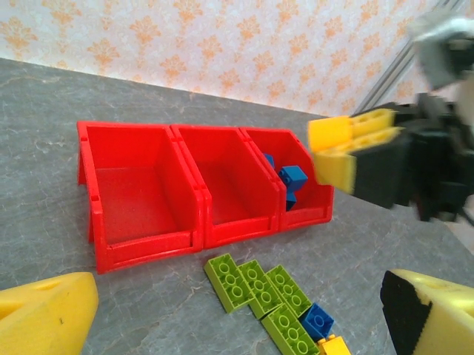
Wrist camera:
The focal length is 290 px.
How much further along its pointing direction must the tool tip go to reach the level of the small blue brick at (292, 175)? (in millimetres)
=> About 356 millimetres.
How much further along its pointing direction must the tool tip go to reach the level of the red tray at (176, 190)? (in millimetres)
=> About 272 millimetres.
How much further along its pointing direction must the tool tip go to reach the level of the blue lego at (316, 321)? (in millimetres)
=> About 180 millimetres.
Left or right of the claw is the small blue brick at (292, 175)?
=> Right.
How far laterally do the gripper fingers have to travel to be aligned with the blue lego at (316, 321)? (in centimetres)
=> Right 10.0 centimetres.
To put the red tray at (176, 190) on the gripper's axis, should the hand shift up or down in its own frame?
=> Down.
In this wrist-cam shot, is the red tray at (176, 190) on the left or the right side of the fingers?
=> Left.
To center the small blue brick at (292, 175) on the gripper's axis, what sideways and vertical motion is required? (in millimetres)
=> Right 88 millimetres; down 128 millimetres.
